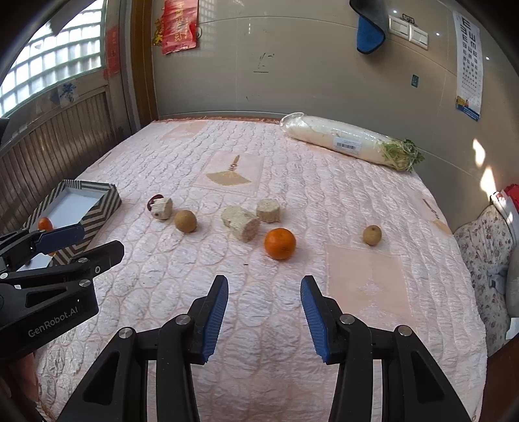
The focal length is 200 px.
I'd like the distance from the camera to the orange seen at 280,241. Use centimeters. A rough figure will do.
around 19 centimeters

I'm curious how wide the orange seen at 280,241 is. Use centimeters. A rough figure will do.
around 3 centimeters

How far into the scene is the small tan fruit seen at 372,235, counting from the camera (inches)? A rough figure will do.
around 8 inches

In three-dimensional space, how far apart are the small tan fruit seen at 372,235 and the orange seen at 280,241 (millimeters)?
around 114 millimeters

